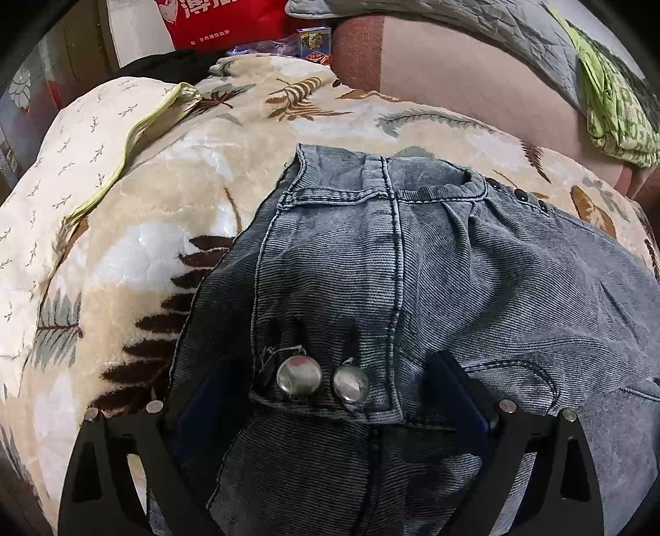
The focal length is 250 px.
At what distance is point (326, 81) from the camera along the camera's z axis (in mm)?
319

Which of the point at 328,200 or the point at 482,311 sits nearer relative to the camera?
the point at 482,311

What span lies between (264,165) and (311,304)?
0.458ft

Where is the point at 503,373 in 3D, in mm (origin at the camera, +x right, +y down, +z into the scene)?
(77, 40, 87)

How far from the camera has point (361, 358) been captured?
9.1cm

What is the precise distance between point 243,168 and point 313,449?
18.4cm

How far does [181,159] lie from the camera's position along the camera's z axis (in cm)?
13.1

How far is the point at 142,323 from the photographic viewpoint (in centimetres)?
10.0

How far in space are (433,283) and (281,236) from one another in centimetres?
7.3

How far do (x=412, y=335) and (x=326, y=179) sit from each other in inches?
3.86

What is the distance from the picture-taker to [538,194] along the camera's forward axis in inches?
7.60

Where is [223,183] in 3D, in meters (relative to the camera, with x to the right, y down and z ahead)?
(-0.072, -0.068, 0.153)

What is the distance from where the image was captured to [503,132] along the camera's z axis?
30.0cm

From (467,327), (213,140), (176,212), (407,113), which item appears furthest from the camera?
(407,113)

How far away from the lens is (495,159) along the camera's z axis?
0.219 m

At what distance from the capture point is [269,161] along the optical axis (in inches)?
7.43

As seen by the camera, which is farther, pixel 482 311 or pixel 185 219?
pixel 185 219

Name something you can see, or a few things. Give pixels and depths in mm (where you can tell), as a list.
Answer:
- cream leaf-print blanket (173, 230): 120 mm
- red bag (222, 20)
- pale pillow (74, 156)
- green patterned cloth (614, 98)
- grey quilt (474, 20)
